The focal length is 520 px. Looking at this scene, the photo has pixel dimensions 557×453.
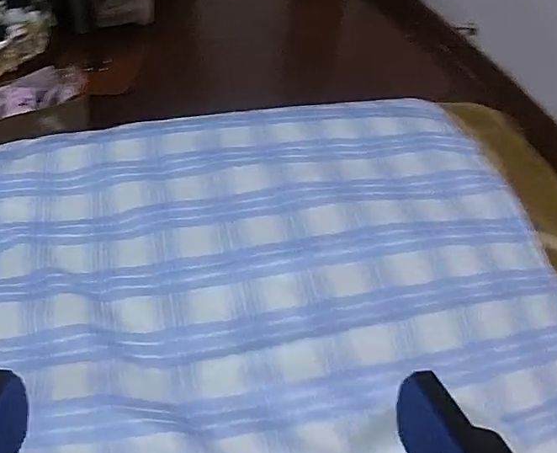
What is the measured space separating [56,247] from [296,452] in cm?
23.7

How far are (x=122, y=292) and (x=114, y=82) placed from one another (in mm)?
1067

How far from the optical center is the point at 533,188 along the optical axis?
0.487 m

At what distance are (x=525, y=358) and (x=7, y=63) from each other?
4.131 ft

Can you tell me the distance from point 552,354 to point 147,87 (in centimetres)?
125.4

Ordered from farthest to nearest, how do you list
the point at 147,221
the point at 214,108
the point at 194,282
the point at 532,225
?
the point at 214,108, the point at 532,225, the point at 147,221, the point at 194,282

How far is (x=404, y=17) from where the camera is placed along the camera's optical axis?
5.884 feet

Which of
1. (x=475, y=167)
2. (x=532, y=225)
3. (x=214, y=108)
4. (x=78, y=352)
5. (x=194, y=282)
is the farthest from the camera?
(x=214, y=108)

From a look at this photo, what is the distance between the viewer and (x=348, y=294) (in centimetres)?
36.3

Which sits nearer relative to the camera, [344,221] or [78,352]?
[78,352]

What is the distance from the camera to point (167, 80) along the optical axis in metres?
1.391

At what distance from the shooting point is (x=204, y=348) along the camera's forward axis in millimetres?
333

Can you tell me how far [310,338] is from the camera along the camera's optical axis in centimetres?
33.9

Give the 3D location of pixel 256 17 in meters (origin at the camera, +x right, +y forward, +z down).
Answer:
(-0.065, 1.725, -0.735)

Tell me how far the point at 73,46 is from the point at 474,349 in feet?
4.628

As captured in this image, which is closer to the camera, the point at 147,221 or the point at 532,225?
the point at 147,221

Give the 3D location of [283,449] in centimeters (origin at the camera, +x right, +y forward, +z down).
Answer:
(0.6, 28.8, 13.1)

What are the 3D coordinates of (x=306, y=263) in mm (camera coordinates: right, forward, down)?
(21, 381, 27)

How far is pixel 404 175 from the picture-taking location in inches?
18.01

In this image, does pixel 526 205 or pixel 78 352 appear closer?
pixel 78 352

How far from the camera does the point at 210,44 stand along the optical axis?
5.110ft

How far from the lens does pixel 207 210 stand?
41.3 centimetres

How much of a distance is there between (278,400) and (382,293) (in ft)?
0.359
